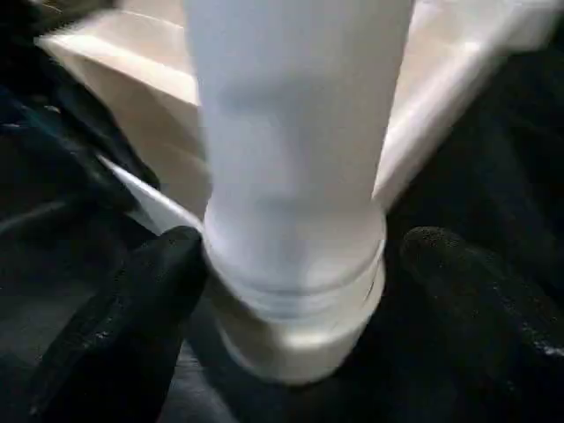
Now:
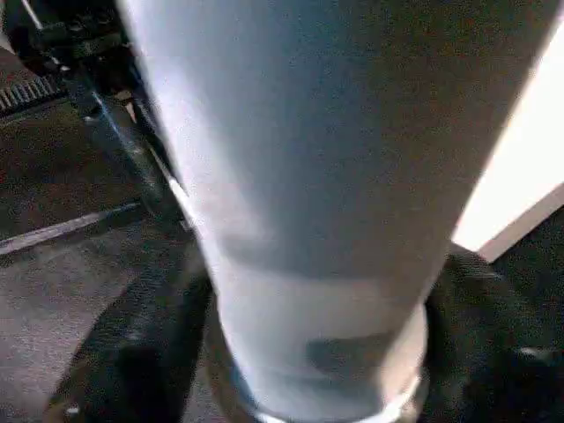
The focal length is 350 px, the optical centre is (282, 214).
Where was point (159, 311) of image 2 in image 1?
on the gripper
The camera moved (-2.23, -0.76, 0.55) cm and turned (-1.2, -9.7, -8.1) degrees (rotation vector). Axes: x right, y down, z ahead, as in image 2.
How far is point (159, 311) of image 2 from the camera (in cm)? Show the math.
In image 1: it moves with the camera, so can't triangulate
Depth by eye ~ 7.1 cm
